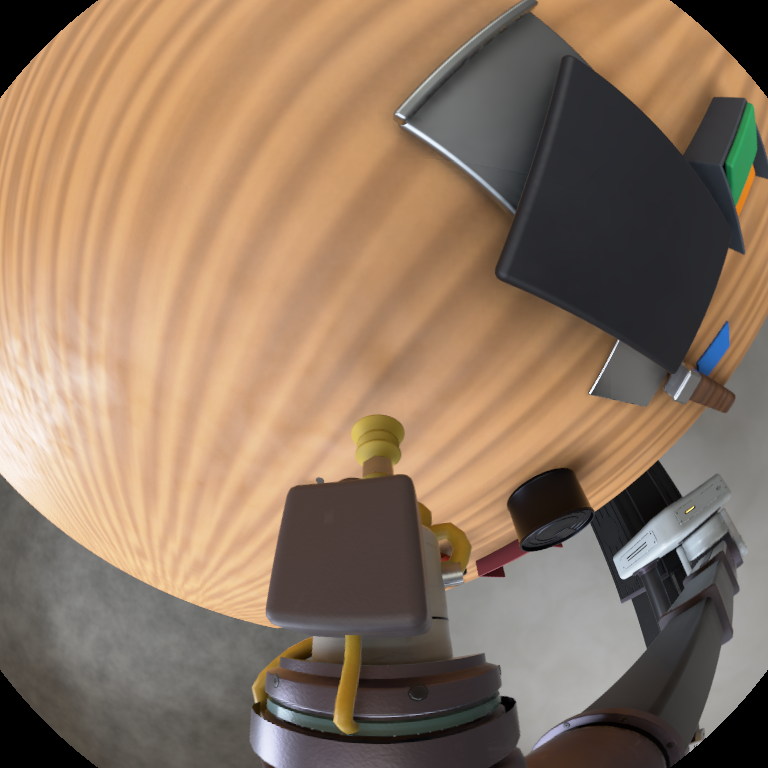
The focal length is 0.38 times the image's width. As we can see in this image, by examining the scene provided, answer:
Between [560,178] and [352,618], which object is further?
[560,178]

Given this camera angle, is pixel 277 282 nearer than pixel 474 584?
Yes

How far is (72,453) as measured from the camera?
0.20 metres

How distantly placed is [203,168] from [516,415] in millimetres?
215

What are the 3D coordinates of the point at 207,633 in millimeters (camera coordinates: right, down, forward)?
(-1535, 2170, 1493)

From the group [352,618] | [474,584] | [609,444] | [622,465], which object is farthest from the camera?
[474,584]

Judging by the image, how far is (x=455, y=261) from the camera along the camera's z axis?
115mm

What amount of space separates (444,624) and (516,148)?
0.537 feet

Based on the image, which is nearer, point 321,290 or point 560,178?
point 560,178

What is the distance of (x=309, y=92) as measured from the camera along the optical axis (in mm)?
70

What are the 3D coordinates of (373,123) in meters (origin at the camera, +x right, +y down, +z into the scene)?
(-0.004, -0.102, 0.080)

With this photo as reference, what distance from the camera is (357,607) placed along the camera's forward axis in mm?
40

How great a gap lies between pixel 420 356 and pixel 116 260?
17.9cm

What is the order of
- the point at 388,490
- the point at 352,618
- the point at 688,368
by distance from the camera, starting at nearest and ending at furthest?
1. the point at 352,618
2. the point at 388,490
3. the point at 688,368

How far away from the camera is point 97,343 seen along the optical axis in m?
0.13

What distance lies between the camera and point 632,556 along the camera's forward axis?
0.46m

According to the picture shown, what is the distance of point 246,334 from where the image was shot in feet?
0.43

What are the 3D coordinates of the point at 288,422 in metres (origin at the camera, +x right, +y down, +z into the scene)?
(-0.057, 0.023, 0.166)

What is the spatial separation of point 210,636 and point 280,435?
291.4cm

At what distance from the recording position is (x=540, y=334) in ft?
0.45

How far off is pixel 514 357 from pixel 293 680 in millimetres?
160

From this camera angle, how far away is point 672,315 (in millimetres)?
95

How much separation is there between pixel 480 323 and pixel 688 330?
0.14 m
